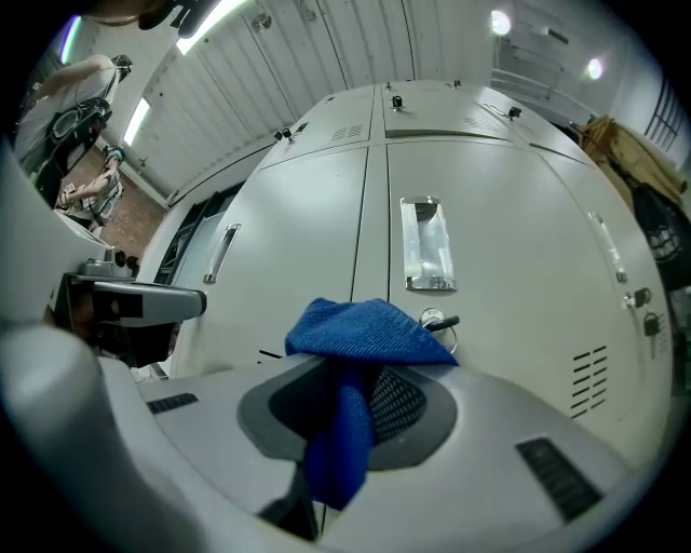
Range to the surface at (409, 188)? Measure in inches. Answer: 7.2 in
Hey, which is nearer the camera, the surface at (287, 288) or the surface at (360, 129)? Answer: The surface at (287, 288)
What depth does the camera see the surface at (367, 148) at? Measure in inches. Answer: 9.7 in
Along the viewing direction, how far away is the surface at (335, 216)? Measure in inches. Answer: 7.6 in
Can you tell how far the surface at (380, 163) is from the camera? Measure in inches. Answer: 8.6 in
